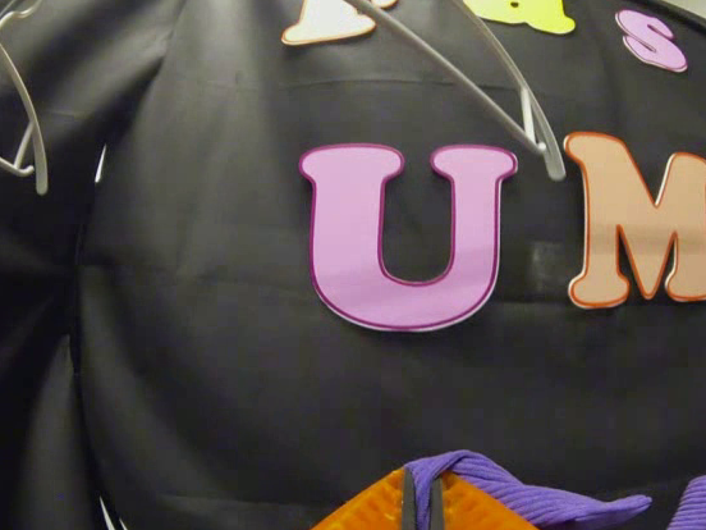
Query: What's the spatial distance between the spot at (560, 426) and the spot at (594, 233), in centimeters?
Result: 31.2 centimeters
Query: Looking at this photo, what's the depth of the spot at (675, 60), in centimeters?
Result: 56.3 centimeters
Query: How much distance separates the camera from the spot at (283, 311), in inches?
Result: 20.1 inches
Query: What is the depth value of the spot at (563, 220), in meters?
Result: 0.498 meters
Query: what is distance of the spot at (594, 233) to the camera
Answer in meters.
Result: 0.485 meters
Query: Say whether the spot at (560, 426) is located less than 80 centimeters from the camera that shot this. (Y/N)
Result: Y
